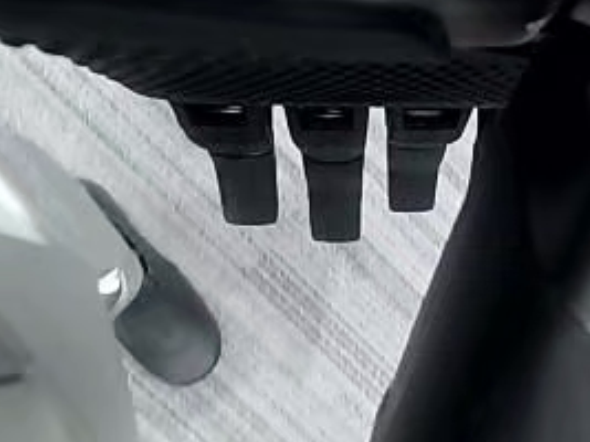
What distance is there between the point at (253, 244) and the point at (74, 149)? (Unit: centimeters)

Approx. 15.5 cm.

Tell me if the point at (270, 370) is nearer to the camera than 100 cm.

Yes.

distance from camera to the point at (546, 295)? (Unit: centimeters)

Approx. 6.9 cm.

